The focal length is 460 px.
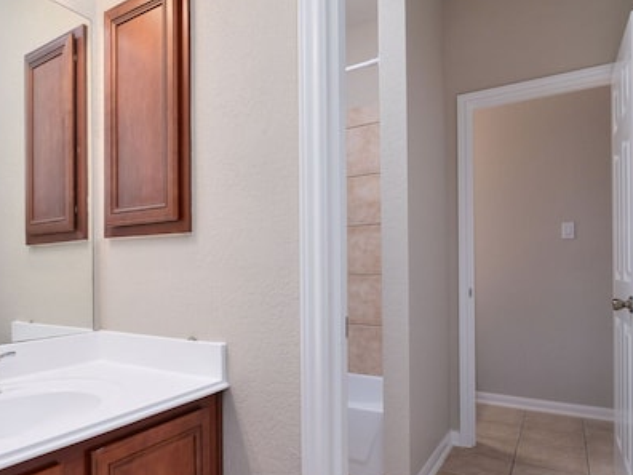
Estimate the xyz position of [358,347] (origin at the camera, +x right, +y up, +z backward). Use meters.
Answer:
(0.25, -0.69, -2.89)

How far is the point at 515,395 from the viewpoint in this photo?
3541 mm

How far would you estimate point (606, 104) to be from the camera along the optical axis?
3.48 metres

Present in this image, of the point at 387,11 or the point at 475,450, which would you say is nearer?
the point at 387,11

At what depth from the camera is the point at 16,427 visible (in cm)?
104

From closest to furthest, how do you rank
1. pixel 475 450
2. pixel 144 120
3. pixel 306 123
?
pixel 306 123
pixel 144 120
pixel 475 450

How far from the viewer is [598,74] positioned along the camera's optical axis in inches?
104

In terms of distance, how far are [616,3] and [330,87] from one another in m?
2.16

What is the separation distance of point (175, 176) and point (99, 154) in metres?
0.42

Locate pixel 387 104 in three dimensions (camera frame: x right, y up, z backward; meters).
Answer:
(0.30, 0.58, -2.19)

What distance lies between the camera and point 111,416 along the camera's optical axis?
2.98 feet

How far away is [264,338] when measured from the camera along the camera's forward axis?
1.19m

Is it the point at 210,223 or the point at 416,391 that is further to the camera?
the point at 416,391

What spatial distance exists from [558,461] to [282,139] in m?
2.41

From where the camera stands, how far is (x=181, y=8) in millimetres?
1356

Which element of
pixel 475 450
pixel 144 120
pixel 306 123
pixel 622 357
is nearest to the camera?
pixel 306 123

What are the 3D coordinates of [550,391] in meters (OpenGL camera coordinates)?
(1.61, -1.09, -3.44)

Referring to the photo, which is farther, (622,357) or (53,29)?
(622,357)

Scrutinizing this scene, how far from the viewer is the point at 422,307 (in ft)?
7.51

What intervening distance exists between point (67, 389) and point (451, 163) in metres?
2.38

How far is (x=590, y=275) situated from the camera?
342cm

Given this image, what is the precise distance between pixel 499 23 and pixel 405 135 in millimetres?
1211

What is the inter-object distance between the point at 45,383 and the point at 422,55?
224 cm
